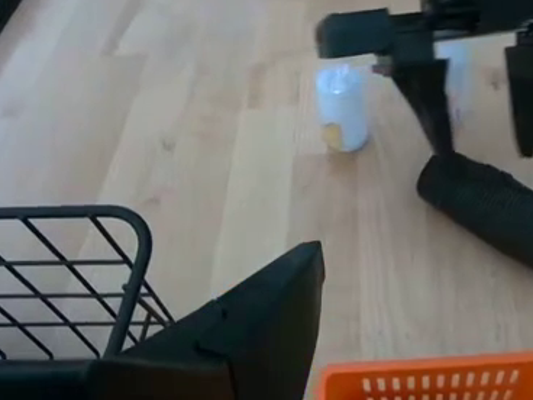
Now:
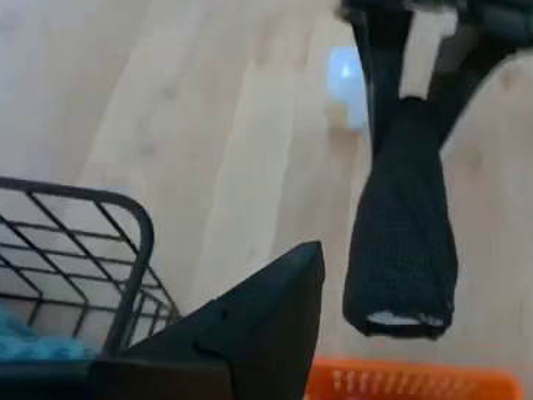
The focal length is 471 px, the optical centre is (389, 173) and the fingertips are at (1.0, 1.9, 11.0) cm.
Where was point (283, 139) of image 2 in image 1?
[284, 169]
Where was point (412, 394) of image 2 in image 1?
out of view
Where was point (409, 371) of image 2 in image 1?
[444, 368]
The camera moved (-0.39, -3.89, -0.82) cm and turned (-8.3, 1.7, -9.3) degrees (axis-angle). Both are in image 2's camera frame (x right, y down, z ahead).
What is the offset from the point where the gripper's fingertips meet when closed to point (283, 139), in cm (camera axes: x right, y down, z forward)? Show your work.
Same point in image 1: (284, 169)
Lens distortion: small
Without the rotation = (284, 169) rotated by (8.3, -1.7, 9.3) degrees = (275, 82)
Shift in y = 82 - 139 = -57 px
Pixels from centre = 82 - 173 = -91 px
Depth = (focal length · move down - pixels from centre · move ahead) / shift = (471 · (-3.89) - (-91) · (-0.82)) / (-57) = (-1832.19 - 74.62) / (-57) = -1906.81 / (-57) = 33.5 cm
Right of the camera = (x - centre x) · depth / focal length = (283 - 389) · 33.5 / 471 = -7.5 cm
Down from the camera = (y - centre y) · depth / focal length = (139 - 173) · 33.5 / 471 = -2.4 cm
Offset = (right, down, depth) - fingertips = (-7.5, -2.4, 33.5) - (1.0, 1.9, 11.0) = (-8.5, -4.3, 22.5) cm
Between the fingers? no
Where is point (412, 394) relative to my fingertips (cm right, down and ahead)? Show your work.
Same point in image 1: out of view, so can't triangulate
Estimated depth ≈ 24.5 cm
Right of the camera = (x - centre x) · depth / focal length = (412 - 389) · 24.5 / 471 = 1.2 cm
Down from the camera = (y - centre y) · depth / focal length = (394 - 173) · 24.5 / 471 = 11.5 cm
Offset = (right, down, depth) - fingertips = (1.2, 11.5, 24.5) - (1.0, 1.9, 11.0) = (0.2, 9.6, 13.5) cm
Between the fingers? no
